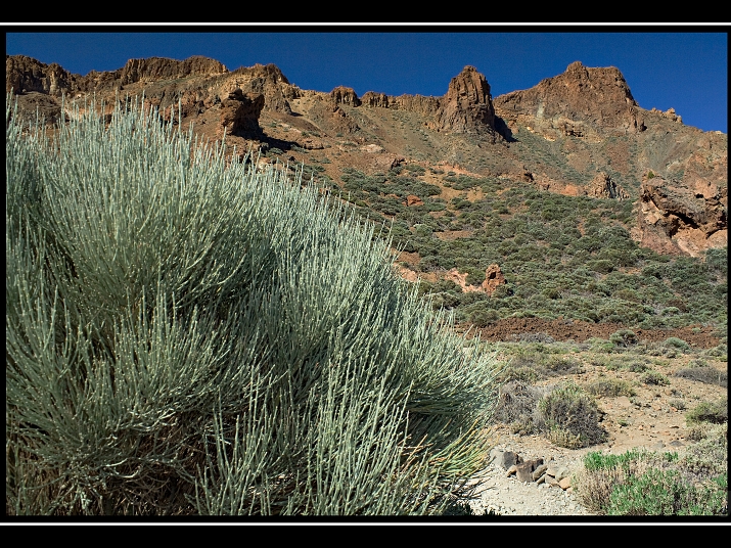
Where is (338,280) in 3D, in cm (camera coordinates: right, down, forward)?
(-14, 4, 265)

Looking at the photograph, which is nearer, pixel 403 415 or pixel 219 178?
pixel 219 178

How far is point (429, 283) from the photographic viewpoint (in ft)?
57.1

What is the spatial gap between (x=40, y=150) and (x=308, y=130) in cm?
4498

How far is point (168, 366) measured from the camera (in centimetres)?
188

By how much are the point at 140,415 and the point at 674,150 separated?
7113 cm

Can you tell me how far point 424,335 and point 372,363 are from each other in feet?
2.46

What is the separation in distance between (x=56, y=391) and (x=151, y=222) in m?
0.75

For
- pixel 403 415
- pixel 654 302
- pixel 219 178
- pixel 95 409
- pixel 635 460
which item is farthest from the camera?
pixel 654 302

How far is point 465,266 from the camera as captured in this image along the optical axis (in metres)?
20.8

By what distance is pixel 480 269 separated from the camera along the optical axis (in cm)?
2033

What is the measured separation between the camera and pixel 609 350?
40.2 feet

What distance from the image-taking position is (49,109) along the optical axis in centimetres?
3015

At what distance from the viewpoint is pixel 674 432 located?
23.0 feet

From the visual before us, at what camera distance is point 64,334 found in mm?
2102

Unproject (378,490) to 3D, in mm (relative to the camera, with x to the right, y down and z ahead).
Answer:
(56, 911, 2105)

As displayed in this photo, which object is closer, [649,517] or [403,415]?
[649,517]

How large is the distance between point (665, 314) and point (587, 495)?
43.7 feet

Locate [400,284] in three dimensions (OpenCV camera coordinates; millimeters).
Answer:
(274, 85, 3943)

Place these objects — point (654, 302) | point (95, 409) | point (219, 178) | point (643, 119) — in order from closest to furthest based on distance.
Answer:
1. point (95, 409)
2. point (219, 178)
3. point (654, 302)
4. point (643, 119)

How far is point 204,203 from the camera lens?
2293mm

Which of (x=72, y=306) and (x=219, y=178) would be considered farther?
(x=219, y=178)

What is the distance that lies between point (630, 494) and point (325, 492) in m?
3.65
